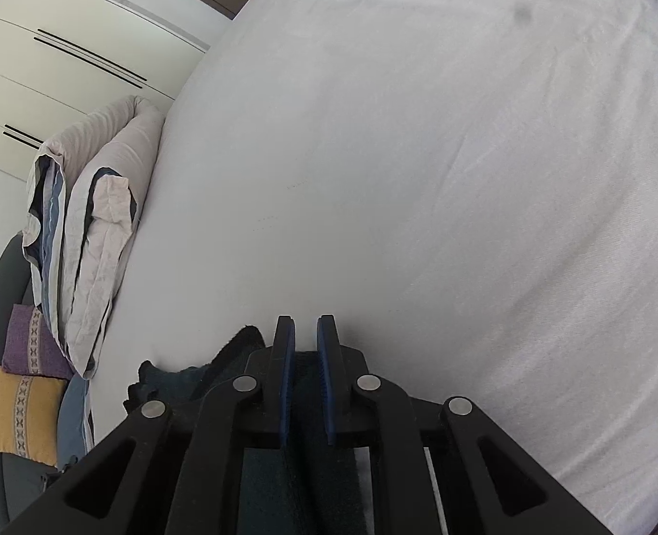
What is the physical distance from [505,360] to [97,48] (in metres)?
2.130

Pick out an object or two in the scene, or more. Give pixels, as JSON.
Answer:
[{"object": "cushions", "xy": [25, 411]}]

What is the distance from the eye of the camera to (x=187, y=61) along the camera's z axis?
133.7 centimetres

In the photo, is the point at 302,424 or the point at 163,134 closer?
the point at 302,424

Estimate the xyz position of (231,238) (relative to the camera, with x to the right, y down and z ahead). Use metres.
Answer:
(-0.068, -0.020, 0.204)

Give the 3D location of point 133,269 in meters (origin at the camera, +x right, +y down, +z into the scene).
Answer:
(-0.336, 0.008, 0.442)

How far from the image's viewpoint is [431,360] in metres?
0.091

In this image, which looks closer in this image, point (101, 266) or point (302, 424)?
point (302, 424)

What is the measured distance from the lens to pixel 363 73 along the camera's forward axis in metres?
0.152

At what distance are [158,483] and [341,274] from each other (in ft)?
0.336

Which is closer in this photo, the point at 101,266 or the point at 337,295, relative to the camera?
the point at 337,295

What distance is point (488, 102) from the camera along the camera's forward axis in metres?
0.094

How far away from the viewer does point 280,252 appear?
0.160m

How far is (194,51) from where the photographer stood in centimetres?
130.9

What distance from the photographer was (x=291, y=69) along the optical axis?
0.735 feet

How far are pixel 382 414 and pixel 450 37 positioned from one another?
6.49 inches

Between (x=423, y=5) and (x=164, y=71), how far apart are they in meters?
1.882

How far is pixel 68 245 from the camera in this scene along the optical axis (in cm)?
46.8
